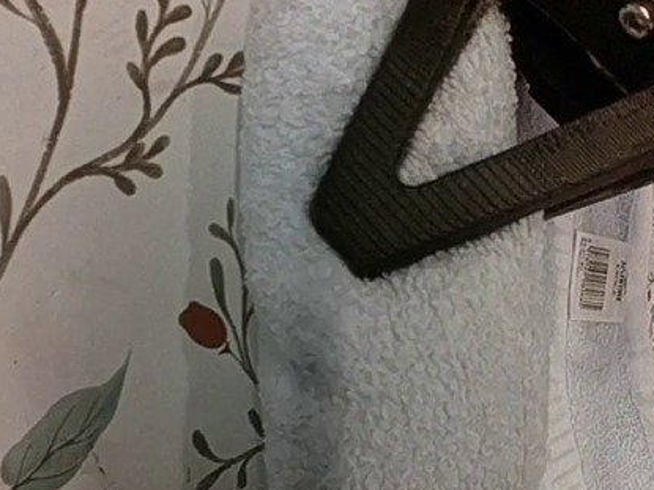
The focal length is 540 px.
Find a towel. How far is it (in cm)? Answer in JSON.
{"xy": [405, 377], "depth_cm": 8.4}
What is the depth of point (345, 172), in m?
0.083
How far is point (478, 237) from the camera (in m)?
0.083
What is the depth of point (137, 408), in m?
0.090
